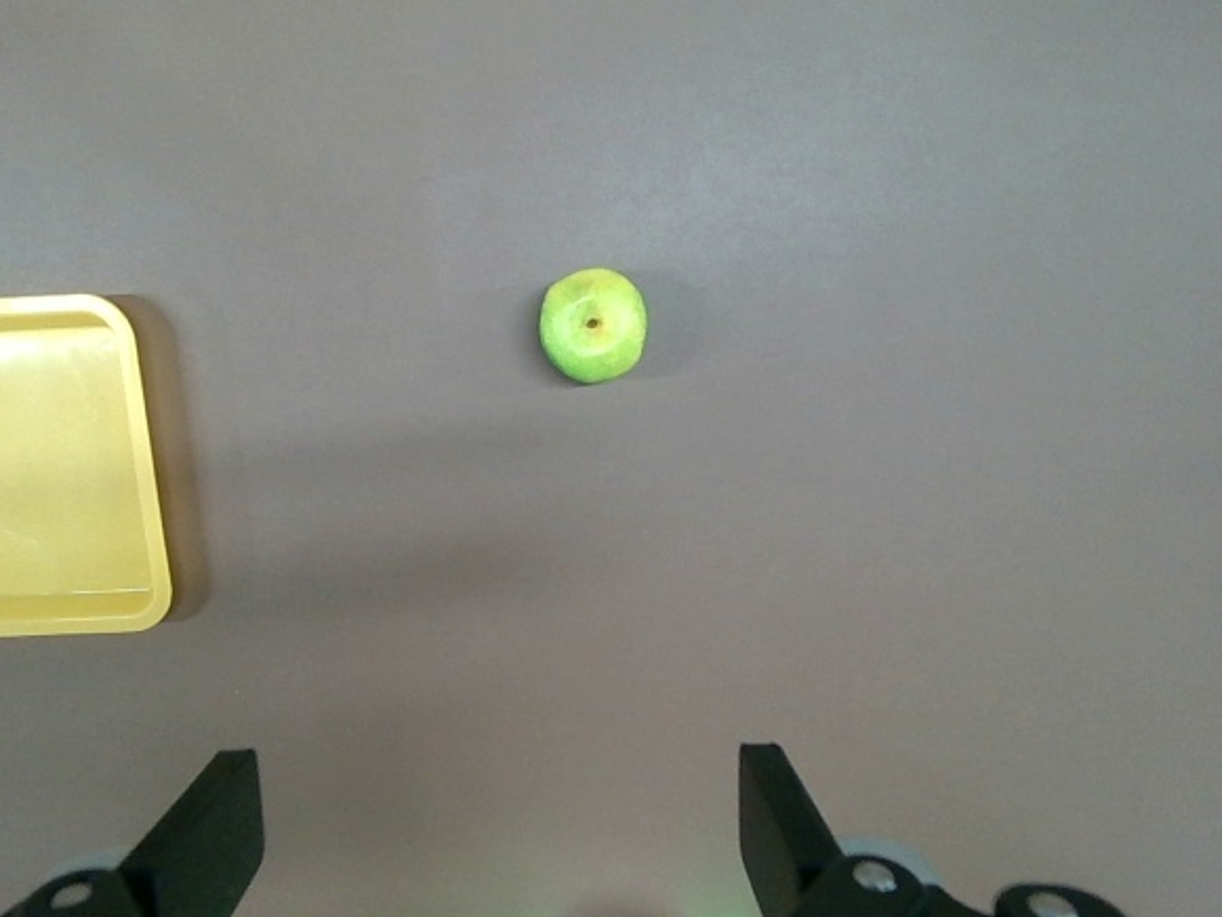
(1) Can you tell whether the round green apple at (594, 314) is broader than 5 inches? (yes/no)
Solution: No.
